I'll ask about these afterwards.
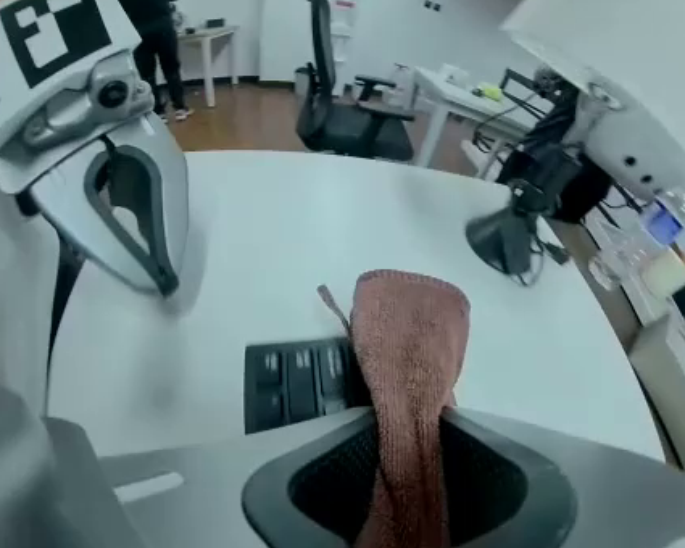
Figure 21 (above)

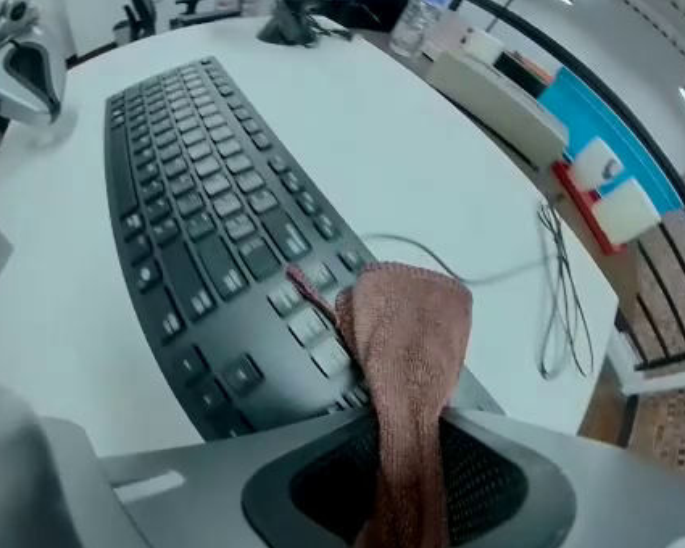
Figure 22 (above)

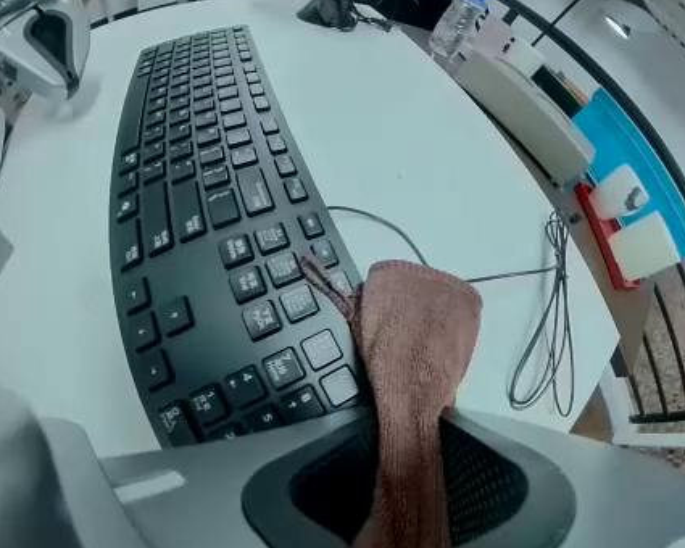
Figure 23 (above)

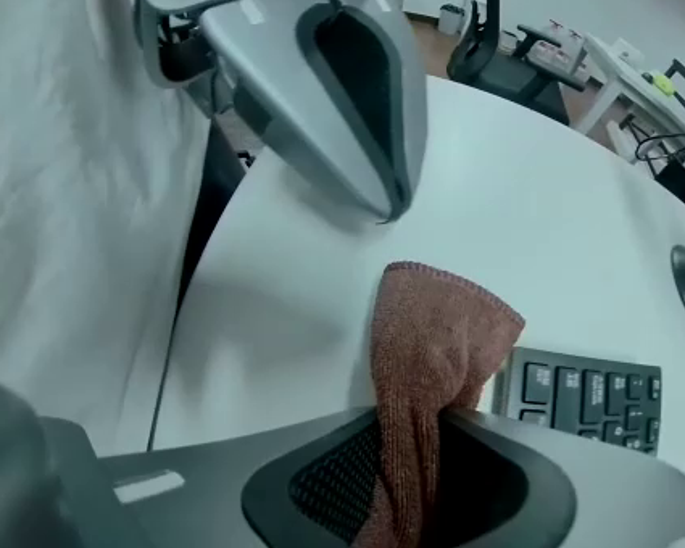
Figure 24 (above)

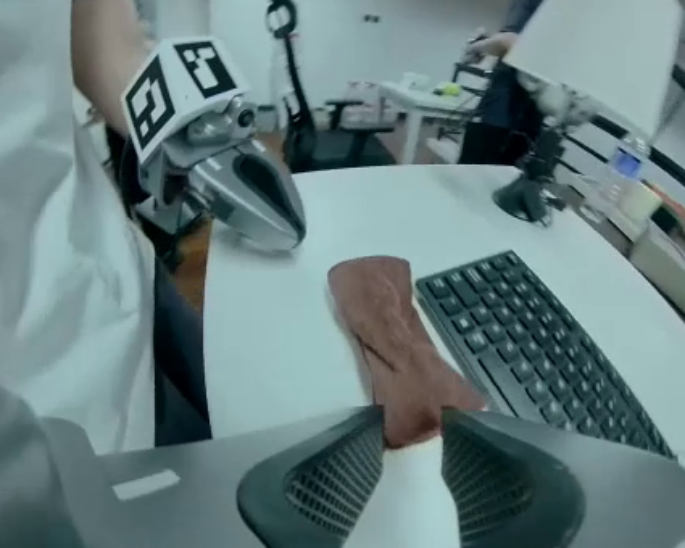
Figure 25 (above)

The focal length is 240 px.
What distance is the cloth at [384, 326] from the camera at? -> 6.9 in
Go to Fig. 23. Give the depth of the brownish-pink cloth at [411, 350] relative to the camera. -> 3.8 in
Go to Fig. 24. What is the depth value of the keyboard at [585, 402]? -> 2.9 in
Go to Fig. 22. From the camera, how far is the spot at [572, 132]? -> 12.8 in
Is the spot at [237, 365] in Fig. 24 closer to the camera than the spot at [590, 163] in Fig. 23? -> yes
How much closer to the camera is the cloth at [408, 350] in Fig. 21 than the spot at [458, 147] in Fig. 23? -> 5.1 in
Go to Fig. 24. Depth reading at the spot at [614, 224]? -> 5.1 in
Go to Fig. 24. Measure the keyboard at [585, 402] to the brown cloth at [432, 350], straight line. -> 3.6 in
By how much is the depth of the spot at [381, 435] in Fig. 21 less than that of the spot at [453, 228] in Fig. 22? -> 4.2 in
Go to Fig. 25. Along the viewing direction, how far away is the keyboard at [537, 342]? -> 5.9 in
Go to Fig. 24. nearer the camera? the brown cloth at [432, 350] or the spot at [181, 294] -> the brown cloth at [432, 350]
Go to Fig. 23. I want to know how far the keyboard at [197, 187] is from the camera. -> 5.5 in
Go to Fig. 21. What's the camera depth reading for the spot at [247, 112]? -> 90.8 in
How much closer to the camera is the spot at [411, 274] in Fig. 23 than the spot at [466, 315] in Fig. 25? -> 2.5 in
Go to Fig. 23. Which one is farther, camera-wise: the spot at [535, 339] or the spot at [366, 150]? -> the spot at [366, 150]
